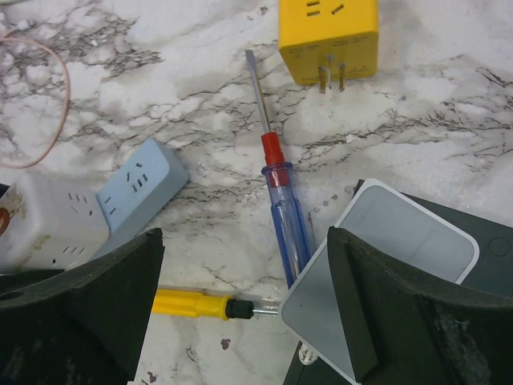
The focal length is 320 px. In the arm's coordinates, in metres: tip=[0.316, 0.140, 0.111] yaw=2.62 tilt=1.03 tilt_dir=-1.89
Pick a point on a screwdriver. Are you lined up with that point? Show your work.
Screwdriver: pixel (285, 208)
Going straight down, the gripper lands at: (287, 235)
Gap right in the image ≈ 0.000 m
Gap up in the image ≈ 0.020 m
Image right, in the arm's axes = (cos(yaw), sin(yaw)) = (cos(2.62), sin(2.62)) = (-0.867, 0.498)
Image up, in the arm's axes = (-sin(yaw), cos(yaw)) = (-0.498, -0.867)
Move = gap right * image right + gap up * image up = 0.000 * (-0.867, 0.498) + 0.020 * (-0.498, -0.867) = (-0.010, -0.017) m
New position = tip + move = (0.316, 0.140) + (-0.010, -0.017) = (0.306, 0.123) m
Distance to move = sqrt((-0.010)^2 + (-0.017)^2) = 0.01972 m
Lined up (within 0.02 m)? 0.01972 < 0.02, so yes
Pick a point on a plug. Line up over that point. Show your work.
Plug: pixel (329, 36)
Going straight down, the gripper lands at: (287, 235)
Gap right in the image ≈ 0.040 m
Gap up in the image ≈ 0.114 m
Image right, in the arm's axes = (cos(yaw), sin(yaw)) = (cos(2.62), sin(2.62)) = (-0.867, 0.498)
Image up, in the arm's axes = (-sin(yaw), cos(yaw)) = (-0.498, -0.867)
Move = gap right * image right + gap up * image up = 0.040 * (-0.867, 0.498) + 0.114 * (-0.498, -0.867) = (-0.091, -0.079) m
New position = tip + move = (0.316, 0.140) + (-0.091, -0.079) = (0.225, 0.061) m
Distance to move = sqrt((-0.091)^2 + (-0.079)^2) = 0.121 m
Lined up to begin with (within 0.02 m)? 0.121 >= 0.02, so no
